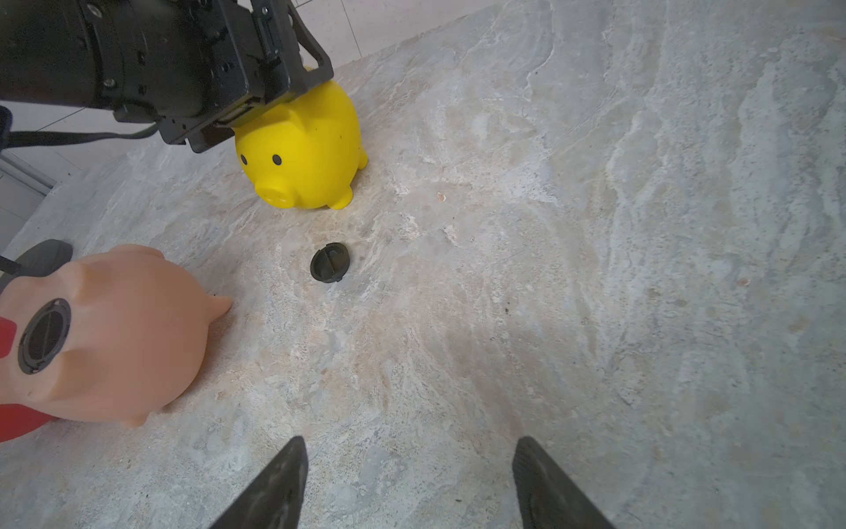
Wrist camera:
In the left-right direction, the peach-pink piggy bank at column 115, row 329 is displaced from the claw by 186 mm left.
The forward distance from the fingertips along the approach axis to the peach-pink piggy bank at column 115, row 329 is 90 mm.
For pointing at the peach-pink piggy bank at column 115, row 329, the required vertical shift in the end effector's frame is down.
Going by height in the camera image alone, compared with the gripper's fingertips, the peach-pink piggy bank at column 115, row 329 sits higher.
